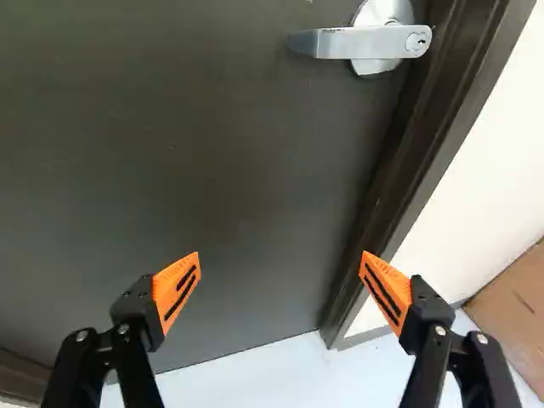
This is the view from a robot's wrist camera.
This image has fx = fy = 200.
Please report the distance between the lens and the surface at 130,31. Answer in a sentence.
Looking through the camera, the surface at 130,31 is about 19.9 centimetres away.
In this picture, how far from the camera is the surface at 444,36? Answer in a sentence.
The range from the camera to the surface at 444,36 is 23.0 centimetres.
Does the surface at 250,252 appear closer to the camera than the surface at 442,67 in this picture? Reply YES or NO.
NO
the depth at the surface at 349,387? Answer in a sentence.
Relative to the camera, the surface at 349,387 sits at a depth of 75.6 centimetres.
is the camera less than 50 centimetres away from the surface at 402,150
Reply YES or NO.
YES
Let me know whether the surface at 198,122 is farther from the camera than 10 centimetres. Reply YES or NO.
YES
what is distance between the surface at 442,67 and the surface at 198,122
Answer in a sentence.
From the surface at 442,67 to the surface at 198,122 it is 31.6 centimetres.
